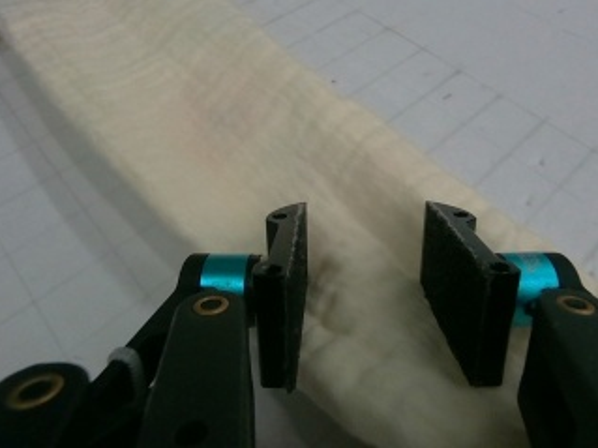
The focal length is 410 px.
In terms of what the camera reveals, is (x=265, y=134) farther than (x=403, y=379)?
Yes

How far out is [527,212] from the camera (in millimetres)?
125

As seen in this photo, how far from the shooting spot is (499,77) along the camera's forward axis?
0.159 m

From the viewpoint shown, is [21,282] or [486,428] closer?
[486,428]

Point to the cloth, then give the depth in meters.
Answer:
(209, 119), 0.148 meters

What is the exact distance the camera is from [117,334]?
0.360ft

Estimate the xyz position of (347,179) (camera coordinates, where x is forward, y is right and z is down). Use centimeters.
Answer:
(10.4, 1.3, -1.2)

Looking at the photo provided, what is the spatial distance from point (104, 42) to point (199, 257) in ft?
0.458

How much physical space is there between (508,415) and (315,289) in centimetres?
4.6

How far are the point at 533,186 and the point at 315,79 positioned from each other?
0.084 meters

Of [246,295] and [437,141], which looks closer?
[246,295]

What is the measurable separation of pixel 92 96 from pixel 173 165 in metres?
0.050

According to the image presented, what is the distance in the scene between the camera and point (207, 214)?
0.114 m

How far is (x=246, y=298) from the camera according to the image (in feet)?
0.236

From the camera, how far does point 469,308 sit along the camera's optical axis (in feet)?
0.238

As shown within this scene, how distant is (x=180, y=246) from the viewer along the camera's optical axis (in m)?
0.120

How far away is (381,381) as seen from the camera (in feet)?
0.262

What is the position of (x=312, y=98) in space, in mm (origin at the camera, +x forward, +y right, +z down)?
(139, 5, -43)
